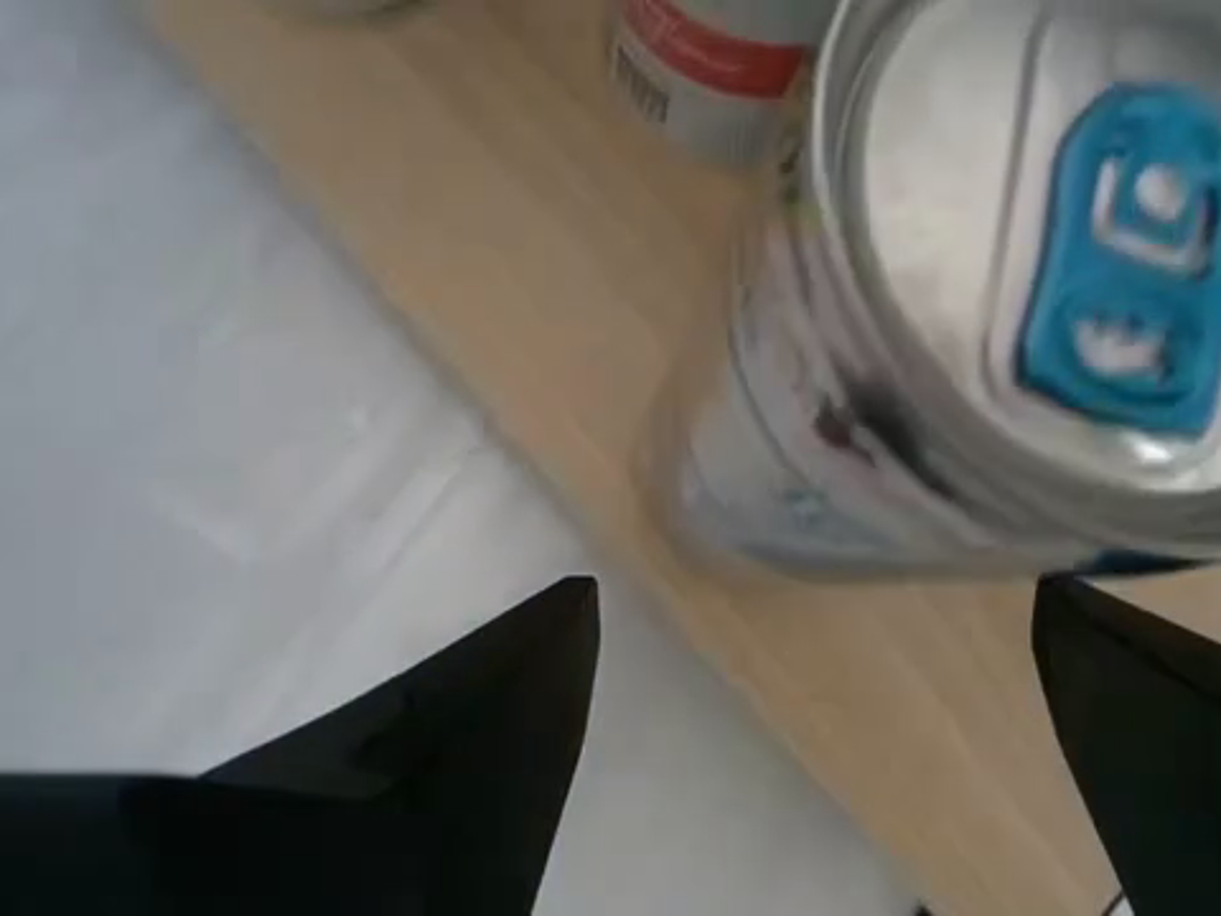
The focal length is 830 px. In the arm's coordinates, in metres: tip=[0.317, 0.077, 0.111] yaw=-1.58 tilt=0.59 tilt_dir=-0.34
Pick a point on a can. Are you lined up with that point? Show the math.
Can: pixel (708, 54)
Spot straight below the gripper: (713, 620)
Error right in the image ≈ -0.008 m
Error up in the image ≈ 0.109 m
Image right, in the arm's axes = (cos(yaw), sin(yaw)) = (cos(-1.58), sin(-1.58)) = (-0.009, -1.000)
Image up, in the arm's axes = (-sin(yaw), cos(yaw)) = (1.000, -0.009)
Move = error right × image right + error up × image up = -0.008 × (-0.009, -1.000) + 0.109 × (1.000, -0.009) = (0.109, 0.007) m
New position = tip + move = (0.317, 0.077) + (0.109, 0.007) = (0.426, 0.084) m
Length of the move = √(0.109² + 0.007²) = 0.109 m
Lined up (within 0.02 m)? 0.109 ≥ 0.02, so no
